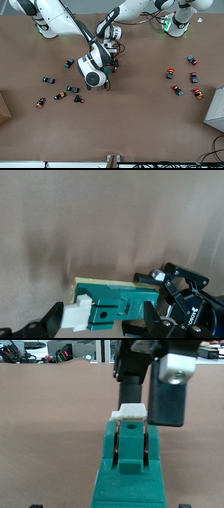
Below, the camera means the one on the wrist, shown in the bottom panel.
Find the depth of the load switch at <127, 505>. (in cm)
About 12.6 cm

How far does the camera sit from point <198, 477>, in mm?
About 194 mm

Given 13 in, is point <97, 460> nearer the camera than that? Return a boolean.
True

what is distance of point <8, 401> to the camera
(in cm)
About 38.9 cm

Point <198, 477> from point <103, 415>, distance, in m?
About 0.170 m

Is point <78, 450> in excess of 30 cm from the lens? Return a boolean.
False

